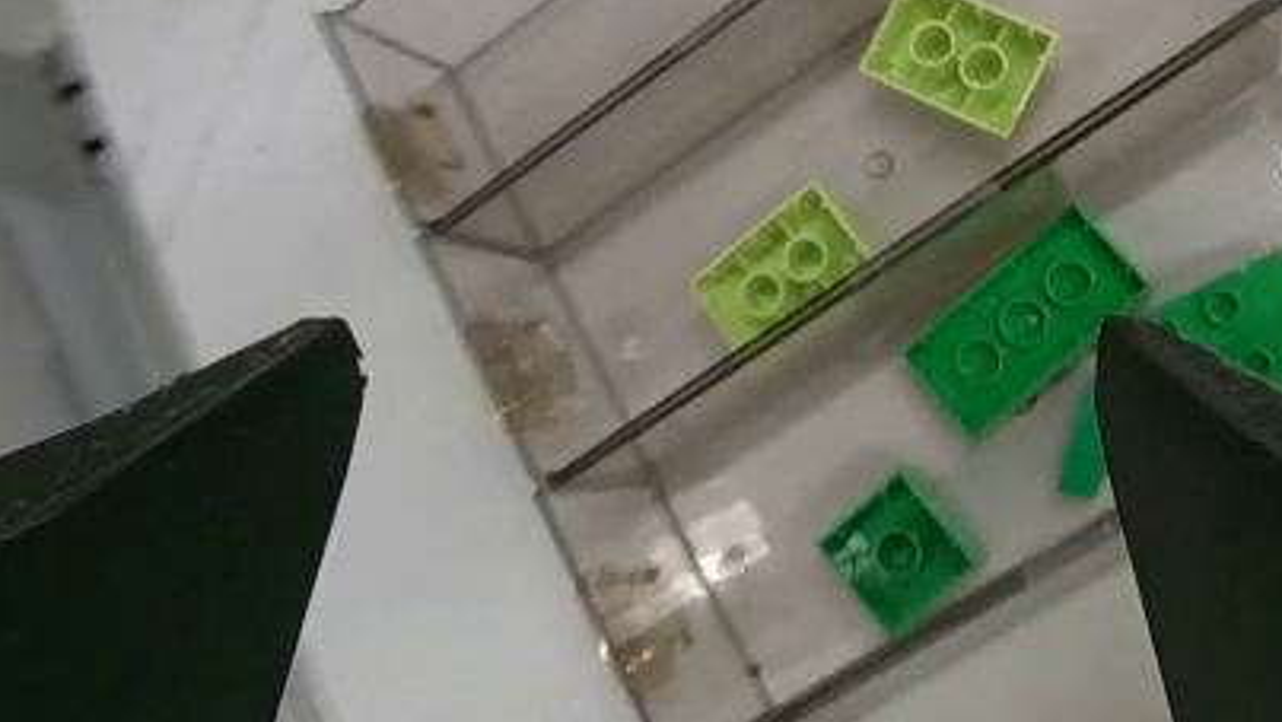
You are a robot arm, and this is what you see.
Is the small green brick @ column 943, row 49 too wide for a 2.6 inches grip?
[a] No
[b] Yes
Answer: a
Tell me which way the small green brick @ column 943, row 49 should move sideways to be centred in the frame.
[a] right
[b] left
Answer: b
